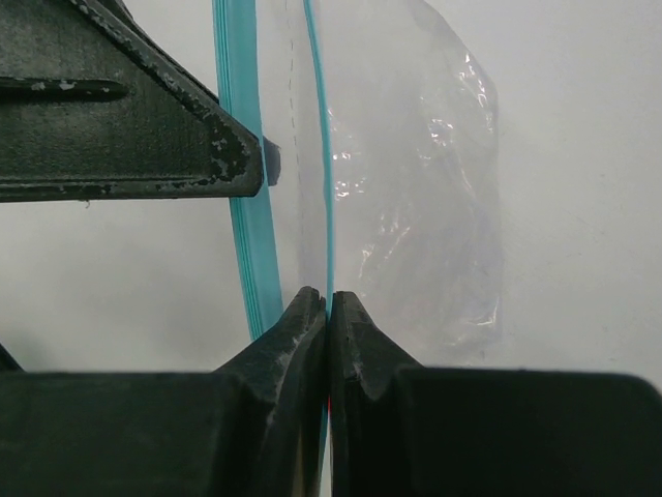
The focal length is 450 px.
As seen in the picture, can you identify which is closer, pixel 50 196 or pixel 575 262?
pixel 50 196

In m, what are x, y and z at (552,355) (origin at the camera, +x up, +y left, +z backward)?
(-0.079, -0.164, -0.327)

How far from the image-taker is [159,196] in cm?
10.1

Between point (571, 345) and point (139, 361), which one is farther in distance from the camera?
point (139, 361)

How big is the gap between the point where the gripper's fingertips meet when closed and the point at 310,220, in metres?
0.23

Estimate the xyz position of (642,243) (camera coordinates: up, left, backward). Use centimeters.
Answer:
(0.4, -24.2, -34.0)

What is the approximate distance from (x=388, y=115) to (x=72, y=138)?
32.3 cm

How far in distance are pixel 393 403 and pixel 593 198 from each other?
1.245 feet

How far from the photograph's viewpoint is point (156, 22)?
467 millimetres

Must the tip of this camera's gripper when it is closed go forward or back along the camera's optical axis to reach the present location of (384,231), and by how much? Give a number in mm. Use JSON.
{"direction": "forward", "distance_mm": 210}

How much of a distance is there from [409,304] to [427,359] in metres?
0.04

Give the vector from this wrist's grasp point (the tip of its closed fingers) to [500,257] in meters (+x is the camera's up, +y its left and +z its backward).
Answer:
(0.011, -0.136, -0.203)

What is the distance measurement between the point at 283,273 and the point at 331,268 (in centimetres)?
4.0

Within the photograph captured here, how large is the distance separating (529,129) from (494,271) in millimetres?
130

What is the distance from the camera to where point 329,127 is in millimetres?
394

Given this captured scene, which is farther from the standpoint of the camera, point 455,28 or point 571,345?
point 455,28

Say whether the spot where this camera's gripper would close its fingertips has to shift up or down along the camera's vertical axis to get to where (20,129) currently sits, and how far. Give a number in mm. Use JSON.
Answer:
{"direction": "up", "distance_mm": 43}

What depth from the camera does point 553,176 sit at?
1.197ft

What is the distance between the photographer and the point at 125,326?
1.238 ft

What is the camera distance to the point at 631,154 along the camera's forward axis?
0.36 m

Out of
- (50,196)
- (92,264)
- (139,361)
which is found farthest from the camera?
(92,264)

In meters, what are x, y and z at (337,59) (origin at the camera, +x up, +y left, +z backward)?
(0.174, -0.006, -0.408)

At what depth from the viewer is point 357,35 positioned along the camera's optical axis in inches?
16.19

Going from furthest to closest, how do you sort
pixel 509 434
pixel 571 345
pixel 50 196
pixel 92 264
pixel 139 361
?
pixel 92 264
pixel 139 361
pixel 571 345
pixel 50 196
pixel 509 434

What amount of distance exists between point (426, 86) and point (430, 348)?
0.742ft

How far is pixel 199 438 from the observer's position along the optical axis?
3.3 centimetres

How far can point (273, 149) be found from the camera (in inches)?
15.71
